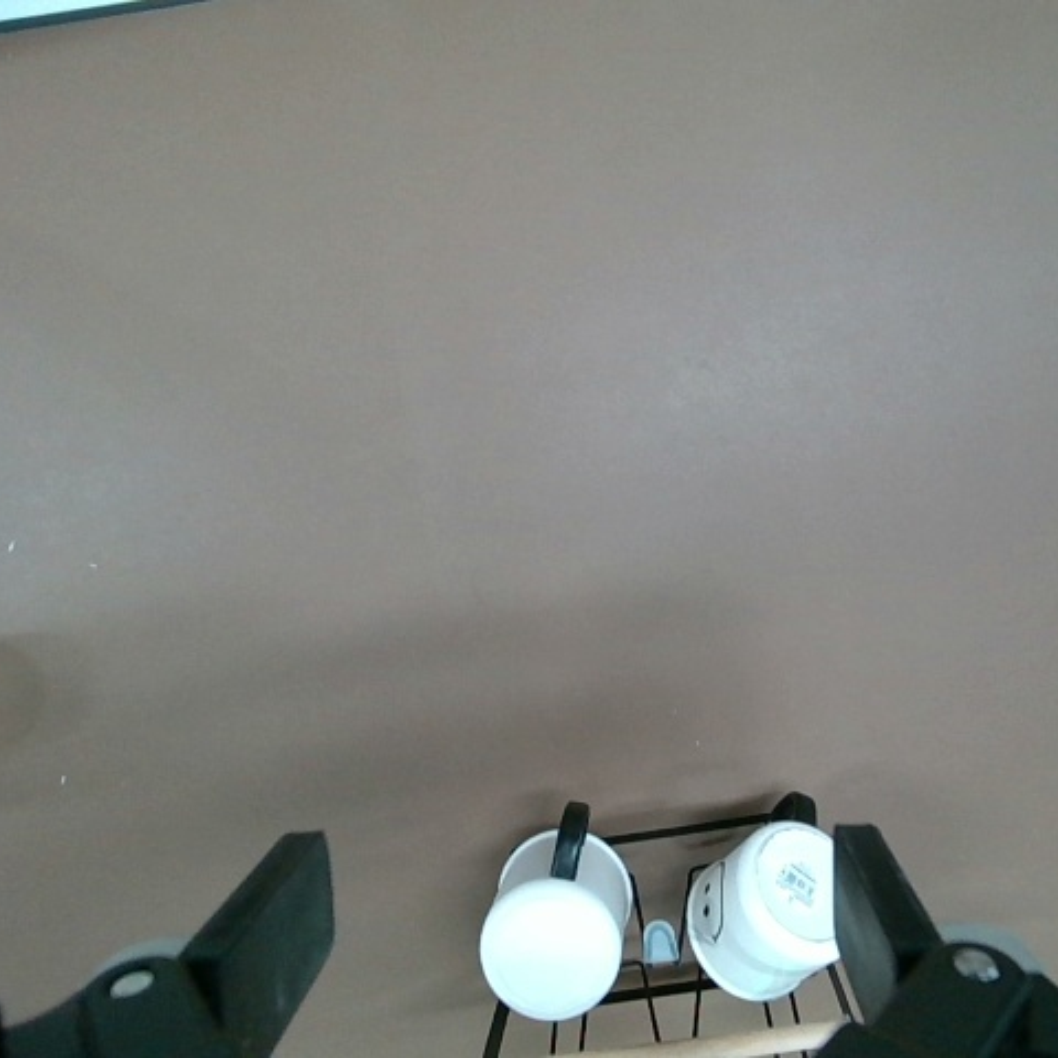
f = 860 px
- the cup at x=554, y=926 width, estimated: 7.9 centimetres.
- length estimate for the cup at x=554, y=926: 11.5 centimetres.
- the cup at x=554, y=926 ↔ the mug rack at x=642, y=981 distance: 20.4 centimetres.
